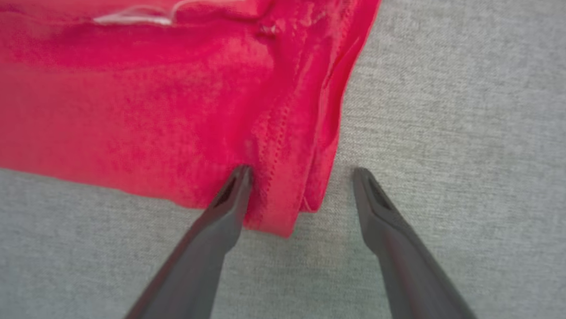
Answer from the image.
Give me the direct distance from point (239, 11) to point (278, 313). Use cm. Just the number.
12.8
Give me the direct distance from the garment at (115, 94) to point (274, 248). Use cm. Just the number.
9.1
Give me the direct distance from point (398, 283) to point (12, 306). Use cm. Just the number.
18.4
Give me the direct distance from point (437, 70) to point (13, 58). Use cm. Just the number.
17.5
Does the camera see point (398, 283) from a shorter distance than point (437, 70)?
Yep
depth of the garment at (115, 94)
Use cm. Just the number.
10.1
what depth is point (13, 58) at
Use cm. Just the number.
10.1
